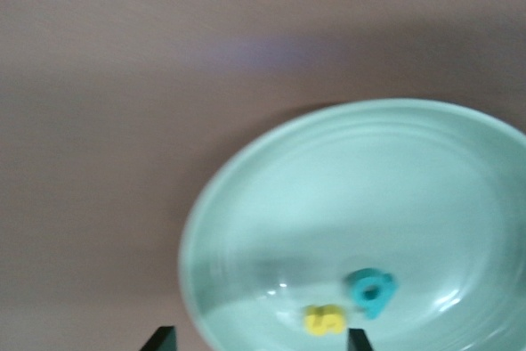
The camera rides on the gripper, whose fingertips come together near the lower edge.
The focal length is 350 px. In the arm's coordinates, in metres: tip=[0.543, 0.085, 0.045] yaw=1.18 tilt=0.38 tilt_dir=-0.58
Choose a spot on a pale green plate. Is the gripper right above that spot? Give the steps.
Pale green plate: at (428, 191)
Where the gripper would land: (273, 280)
Offset right in the picture ≈ 0.080 m
Offset up in the picture ≈ 0.058 m
Picture right, in the arm's axes = (cos(yaw), sin(yaw)) = (cos(1.18), sin(1.18)) = (0.381, 0.925)
Picture up, in the arm's axes = (-sin(yaw), cos(yaw)) = (-0.925, 0.381)
Move = offset right · picture right + offset up · picture up = 0.080 · (0.381, 0.925) + 0.058 · (-0.925, 0.381) = (-0.023, 0.096) m
Target = tip + move = (0.543, 0.085) + (-0.023, 0.096) = (0.520, 0.181) m
Distance to move = √((-0.023)² + 0.096²) = 0.099 m
Lined up (within 0.02 m)? 0.099 ≥ 0.02, so no
